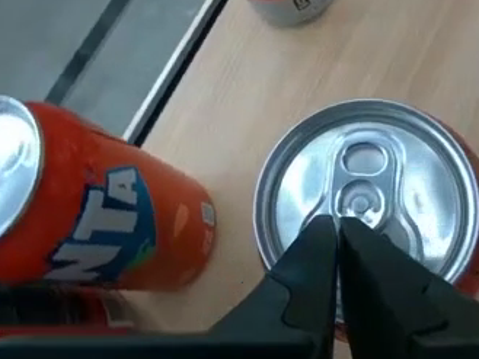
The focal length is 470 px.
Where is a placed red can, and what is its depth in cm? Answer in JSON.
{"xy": [45, 201], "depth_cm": 14.7}
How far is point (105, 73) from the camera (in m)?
1.50
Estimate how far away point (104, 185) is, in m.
0.17
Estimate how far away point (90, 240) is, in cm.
16.3
